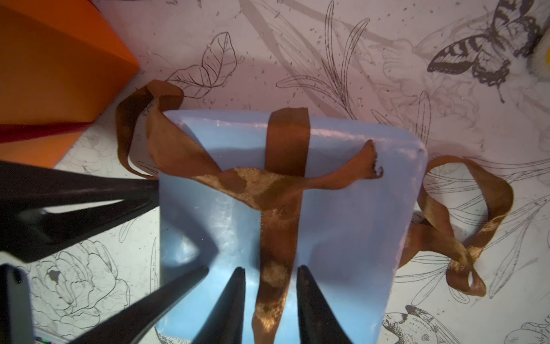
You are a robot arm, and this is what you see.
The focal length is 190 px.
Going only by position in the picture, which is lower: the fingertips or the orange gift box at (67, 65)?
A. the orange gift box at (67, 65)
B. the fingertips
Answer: B
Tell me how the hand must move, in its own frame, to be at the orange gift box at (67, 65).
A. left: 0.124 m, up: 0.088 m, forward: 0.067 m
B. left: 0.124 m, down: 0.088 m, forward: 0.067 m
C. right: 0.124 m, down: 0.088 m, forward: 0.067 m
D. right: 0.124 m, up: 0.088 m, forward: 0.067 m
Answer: A
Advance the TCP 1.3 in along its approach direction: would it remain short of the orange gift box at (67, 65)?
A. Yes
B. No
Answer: A
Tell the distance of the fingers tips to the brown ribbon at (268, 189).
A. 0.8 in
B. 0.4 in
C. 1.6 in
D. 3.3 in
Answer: C
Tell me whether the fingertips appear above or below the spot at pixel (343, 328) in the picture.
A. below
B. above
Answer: B
